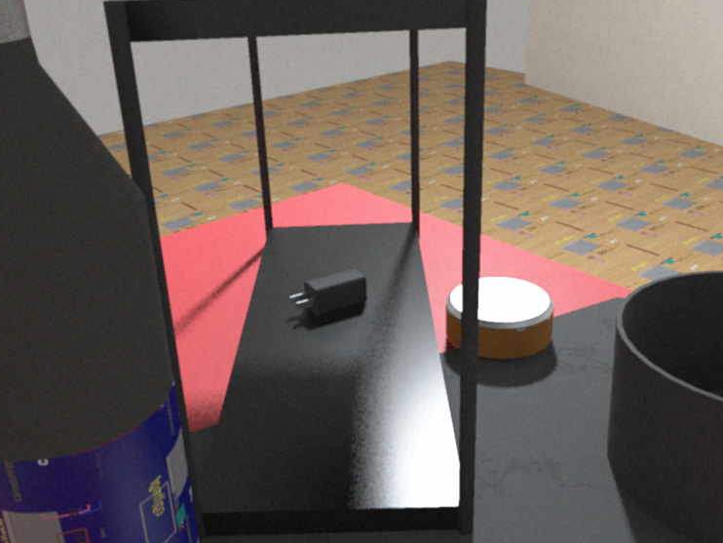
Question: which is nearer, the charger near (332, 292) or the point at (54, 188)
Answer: point at (54, 188)

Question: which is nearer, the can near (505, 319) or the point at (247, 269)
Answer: can near (505, 319)

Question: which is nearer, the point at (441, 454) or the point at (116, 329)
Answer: point at (116, 329)

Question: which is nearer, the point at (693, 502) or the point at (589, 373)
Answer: point at (693, 502)

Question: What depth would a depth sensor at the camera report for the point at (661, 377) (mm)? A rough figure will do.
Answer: 437

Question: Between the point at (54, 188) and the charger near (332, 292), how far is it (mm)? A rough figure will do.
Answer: 414

